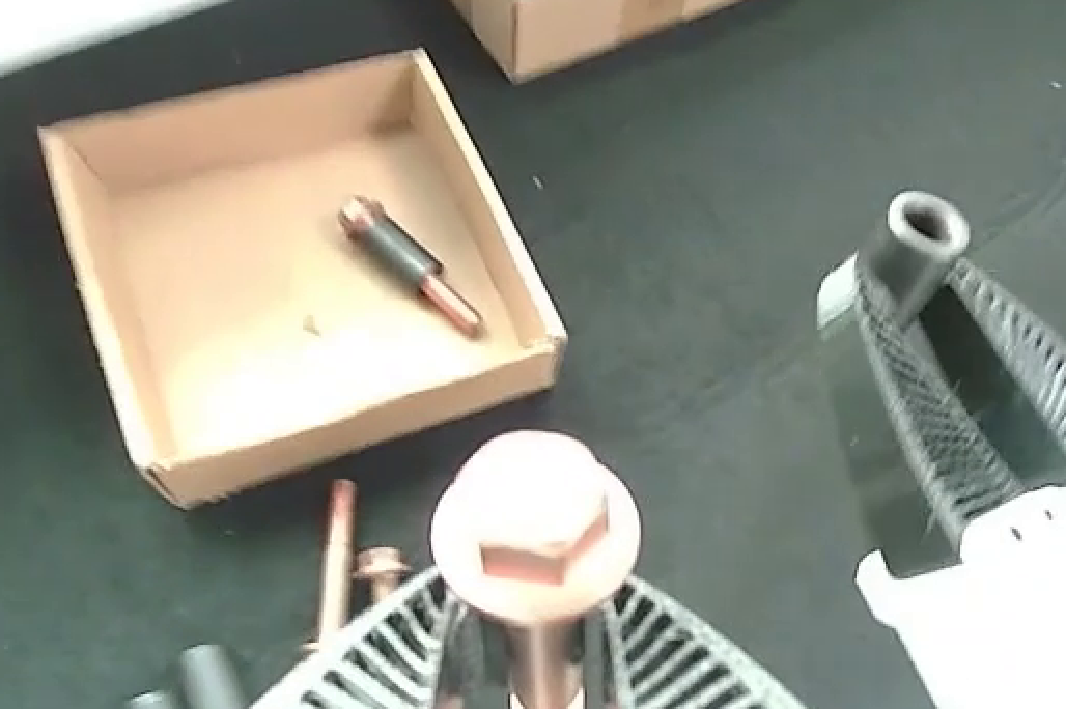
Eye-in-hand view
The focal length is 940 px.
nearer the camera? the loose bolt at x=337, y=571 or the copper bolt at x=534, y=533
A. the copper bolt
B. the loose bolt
A. the copper bolt
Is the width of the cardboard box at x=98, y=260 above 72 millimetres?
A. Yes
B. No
A. Yes
